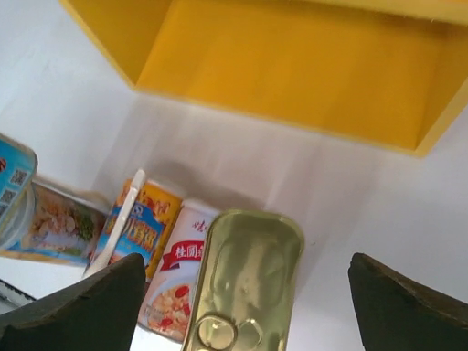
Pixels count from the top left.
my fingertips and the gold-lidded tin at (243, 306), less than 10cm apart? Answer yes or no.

yes

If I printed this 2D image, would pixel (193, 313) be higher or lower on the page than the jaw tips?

lower

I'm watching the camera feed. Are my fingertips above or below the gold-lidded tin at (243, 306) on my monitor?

above

